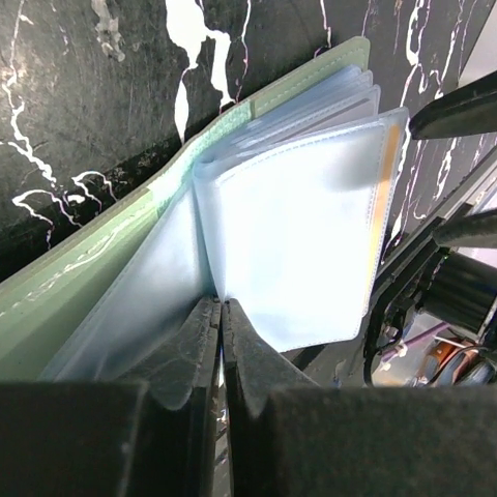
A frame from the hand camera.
Left/right offset of the green cover at pixel (54, 301) with respect to the end effector in centimeters? Return JSON. Count right as positive.
Answer:
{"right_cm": -3.3}
